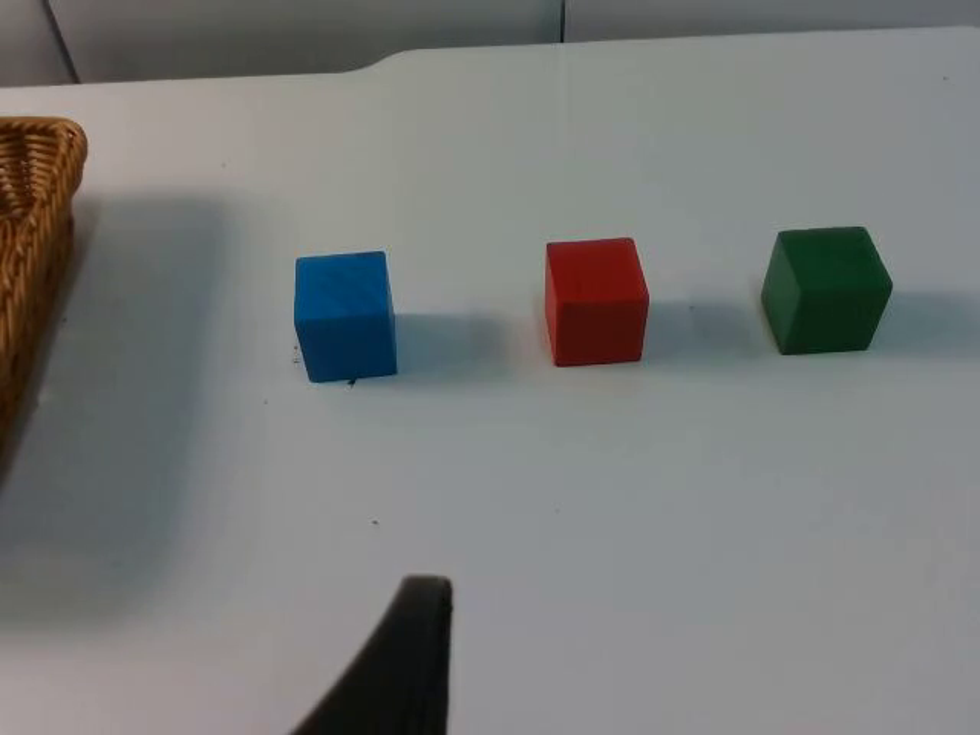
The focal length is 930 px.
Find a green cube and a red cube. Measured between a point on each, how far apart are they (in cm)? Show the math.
Green cube: pixel (827, 290), depth ≈ 47.2 cm
Red cube: pixel (596, 300), depth ≈ 47.2 cm
Gap in the image plane ≈ 11.6 cm
Depth gap = 47.2 − 47.2 = 0.0 cm
Total distance = √(gap in the image plane² + depth gap²) = √(11.6² + 0.0²) = 11.6 cm
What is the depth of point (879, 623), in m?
0.404
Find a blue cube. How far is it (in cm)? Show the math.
Location: (345, 314)
Edge pixels: (339, 255), (349, 382)
Size in pixels = √((349 − 339)² + (382 − 255)²) = 127 px
Physical size ≈ 6.8 cm
Distance from the camera = focal length × physical size ÷ size in pixels = 930 × 6.8 ÷ 127 = 49.8 cm
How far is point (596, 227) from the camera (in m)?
0.588
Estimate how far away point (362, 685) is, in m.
0.088
